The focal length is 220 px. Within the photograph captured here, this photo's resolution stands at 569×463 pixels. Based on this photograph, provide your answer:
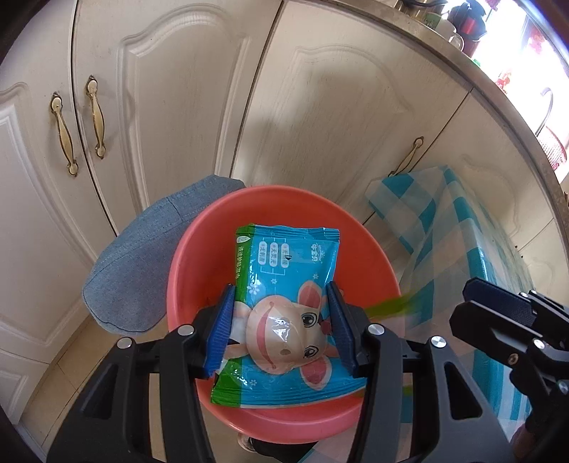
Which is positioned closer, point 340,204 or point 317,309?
point 317,309

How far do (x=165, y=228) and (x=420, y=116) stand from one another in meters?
0.463

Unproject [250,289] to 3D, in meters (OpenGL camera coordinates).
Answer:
(-0.017, -0.031, -0.117)

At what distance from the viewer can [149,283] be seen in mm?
188

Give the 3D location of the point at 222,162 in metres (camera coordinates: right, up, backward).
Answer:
(-0.170, 0.206, -0.598)

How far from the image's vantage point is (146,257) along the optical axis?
179mm

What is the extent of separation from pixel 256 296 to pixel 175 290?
5.4cm

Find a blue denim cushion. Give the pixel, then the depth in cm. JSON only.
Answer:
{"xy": [142, 267], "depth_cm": 17.8}

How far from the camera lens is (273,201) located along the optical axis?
0.219 m

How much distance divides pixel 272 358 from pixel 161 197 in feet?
1.520

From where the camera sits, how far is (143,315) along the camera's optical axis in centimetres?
19.2

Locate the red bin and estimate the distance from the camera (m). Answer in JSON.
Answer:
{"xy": [199, 242], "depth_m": 0.165}

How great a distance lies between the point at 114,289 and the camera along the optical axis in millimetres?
158

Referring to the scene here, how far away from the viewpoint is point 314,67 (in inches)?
14.10

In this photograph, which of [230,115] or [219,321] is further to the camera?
[230,115]

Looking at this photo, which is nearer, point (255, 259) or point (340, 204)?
point (255, 259)

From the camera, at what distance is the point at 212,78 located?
1.082 ft

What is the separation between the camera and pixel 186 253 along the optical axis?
0.478 ft

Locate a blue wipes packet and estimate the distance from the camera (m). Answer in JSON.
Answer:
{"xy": [285, 256], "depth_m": 0.137}

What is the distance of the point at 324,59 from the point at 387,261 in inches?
16.00
